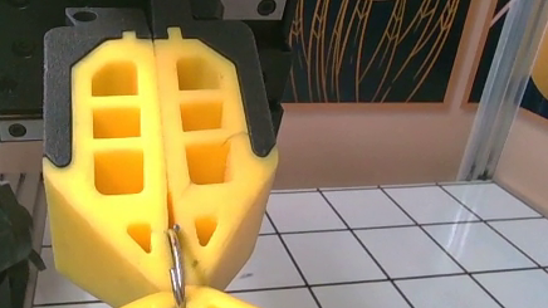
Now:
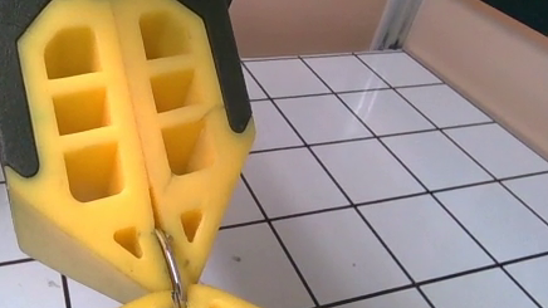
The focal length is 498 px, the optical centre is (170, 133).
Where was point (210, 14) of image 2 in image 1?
moved
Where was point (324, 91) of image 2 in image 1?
[407, 222]
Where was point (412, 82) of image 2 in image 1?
[506, 215]
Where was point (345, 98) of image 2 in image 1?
[429, 229]
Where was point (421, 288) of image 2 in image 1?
out of view
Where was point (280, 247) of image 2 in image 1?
out of view
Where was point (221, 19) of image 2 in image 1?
moved
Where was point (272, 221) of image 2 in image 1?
out of view
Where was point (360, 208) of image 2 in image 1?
out of view
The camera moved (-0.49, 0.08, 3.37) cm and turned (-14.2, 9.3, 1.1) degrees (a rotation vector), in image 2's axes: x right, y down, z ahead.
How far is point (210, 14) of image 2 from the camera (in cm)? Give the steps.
In image 1: it moved, so can't triangulate
Depth ~ 10.6 cm
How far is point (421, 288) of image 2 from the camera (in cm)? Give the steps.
In image 1: out of view, so can't triangulate
Depth ~ 44.0 cm
